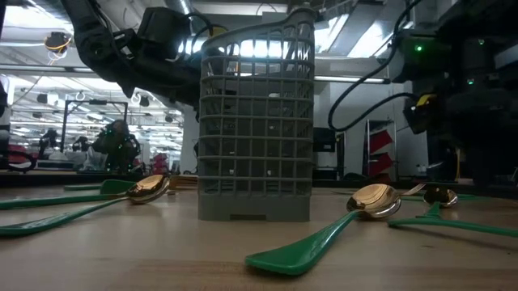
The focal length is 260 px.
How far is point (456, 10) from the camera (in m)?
0.377
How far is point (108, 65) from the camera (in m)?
0.390
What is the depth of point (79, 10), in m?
0.398
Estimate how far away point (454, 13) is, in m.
0.380
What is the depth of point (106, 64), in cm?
38.9
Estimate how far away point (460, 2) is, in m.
0.369
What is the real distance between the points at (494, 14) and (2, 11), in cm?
72.0
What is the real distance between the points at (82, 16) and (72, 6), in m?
0.021
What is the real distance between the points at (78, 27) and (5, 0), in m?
0.140
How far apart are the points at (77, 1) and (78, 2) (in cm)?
0.3
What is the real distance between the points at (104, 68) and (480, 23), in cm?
53.6
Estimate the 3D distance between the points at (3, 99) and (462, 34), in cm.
70.4
